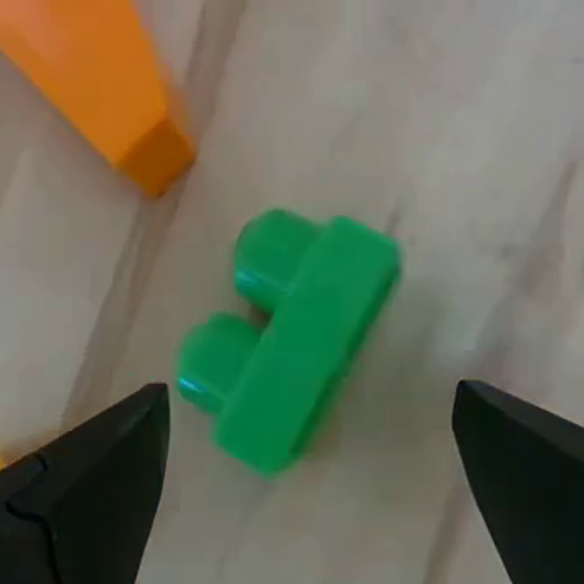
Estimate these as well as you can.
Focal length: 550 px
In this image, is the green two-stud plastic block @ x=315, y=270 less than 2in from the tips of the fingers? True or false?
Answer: true
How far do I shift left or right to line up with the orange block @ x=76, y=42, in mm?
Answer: left by 59mm
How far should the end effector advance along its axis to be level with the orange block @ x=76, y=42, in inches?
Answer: 2.3in
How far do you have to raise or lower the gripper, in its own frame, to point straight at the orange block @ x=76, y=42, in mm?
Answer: up by 72mm
